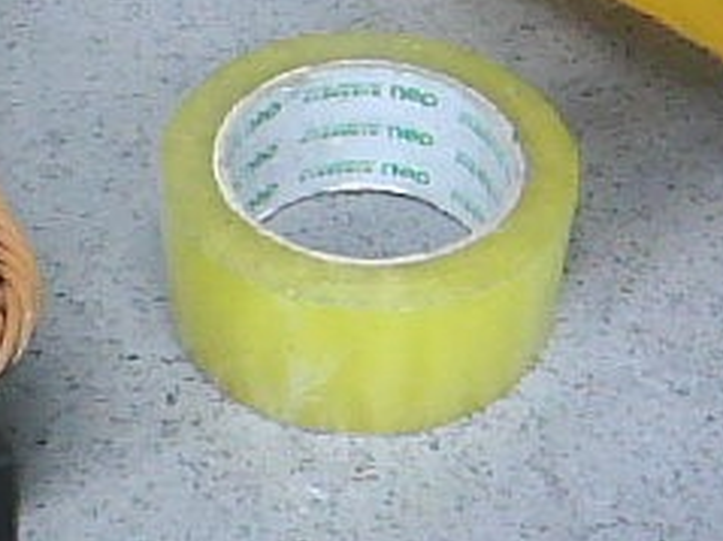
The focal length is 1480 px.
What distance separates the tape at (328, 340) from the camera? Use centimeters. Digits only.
35.7
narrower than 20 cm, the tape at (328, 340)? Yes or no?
yes
